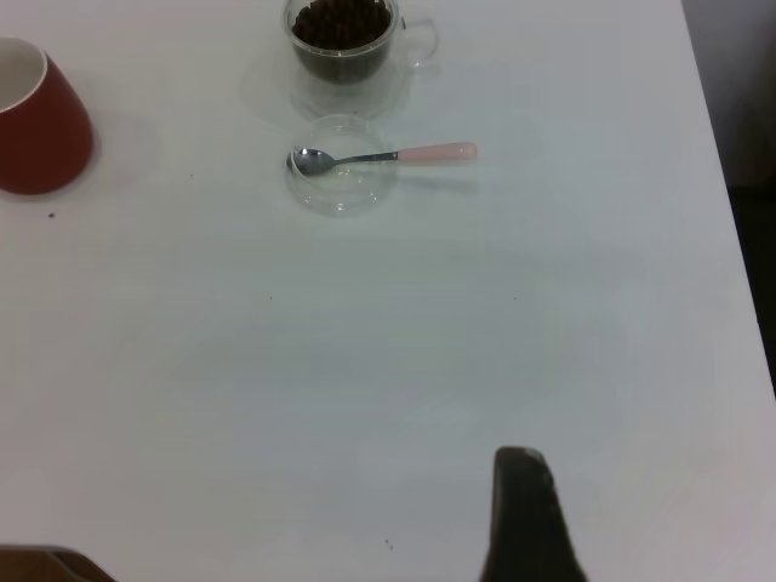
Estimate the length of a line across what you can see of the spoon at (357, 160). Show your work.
Real span ≈ 15.3 cm
Endpoints: (286, 163), (476, 156)
Span in the image = √((476 − 286)² + (163 − 156)²) = 190 px
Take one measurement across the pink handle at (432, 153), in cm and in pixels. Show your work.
Real span ≈ 6.4 cm
Endpoints: (398, 156), (476, 150)
Span in the image = √((476 − 398)² + (156 − 150)²) = 78 px
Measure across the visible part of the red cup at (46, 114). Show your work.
Real span ≈ 9.8 cm
Endpoints: (46, 55), (46, 190)
Span in the image = 190 − 55 = 135 px
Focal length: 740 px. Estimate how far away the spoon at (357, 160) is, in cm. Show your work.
Distance = focal length × real span ÷ span in the image = 740 × 15.3 ÷ 190 = 59.6 cm
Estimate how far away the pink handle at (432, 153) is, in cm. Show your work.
Distance = focal length × real span ÷ span in the image = 740 × 6.4 ÷ 78 = 60.7 cm
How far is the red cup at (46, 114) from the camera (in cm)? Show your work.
Distance = focal length × real span ÷ span in the image = 740 × 9.8 ÷ 135 = 53.7 cm
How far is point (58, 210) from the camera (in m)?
0.579
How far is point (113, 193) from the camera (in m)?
0.586
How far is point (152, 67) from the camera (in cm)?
65.3
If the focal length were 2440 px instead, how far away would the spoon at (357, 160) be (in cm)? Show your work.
Distance = focal length × real span ÷ span in the image = 2440 × 15.3 ÷ 190 = 196.5 cm
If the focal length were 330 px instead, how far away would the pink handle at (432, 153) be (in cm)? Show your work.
Distance = focal length × real span ÷ span in the image = 330 × 6.4 ÷ 78 = 27.1 cm
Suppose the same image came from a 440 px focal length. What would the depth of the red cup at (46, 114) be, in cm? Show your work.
Distance = focal length × real span ÷ span in the image = 440 × 9.8 ÷ 135 = 31.9 cm
